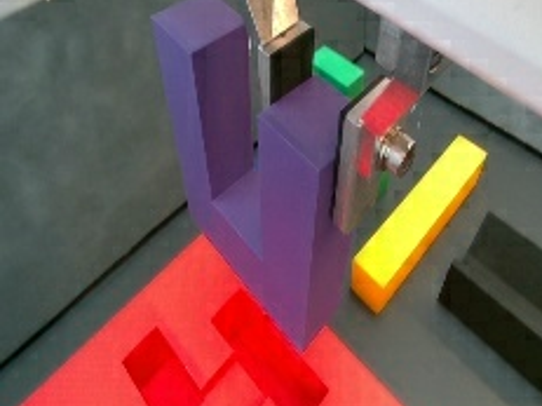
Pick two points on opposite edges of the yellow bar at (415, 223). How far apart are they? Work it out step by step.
True span: about 20.1 cm
Endpoints: (358, 295), (477, 147)
Span in the image = sqrt((477 - 358)^2 + (295 - 147)^2) = 190 px
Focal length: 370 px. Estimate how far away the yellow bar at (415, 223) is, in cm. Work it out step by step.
Depth = focal length * true span / span in the image = 370 * 20.1 / 190 = 39.1 cm
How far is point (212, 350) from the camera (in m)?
0.30
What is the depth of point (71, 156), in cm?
38.0
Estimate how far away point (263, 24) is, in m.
0.13
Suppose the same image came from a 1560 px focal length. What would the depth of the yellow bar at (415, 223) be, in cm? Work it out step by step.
Depth = focal length * true span / span in the image = 1560 * 20.1 / 190 = 165.0 cm
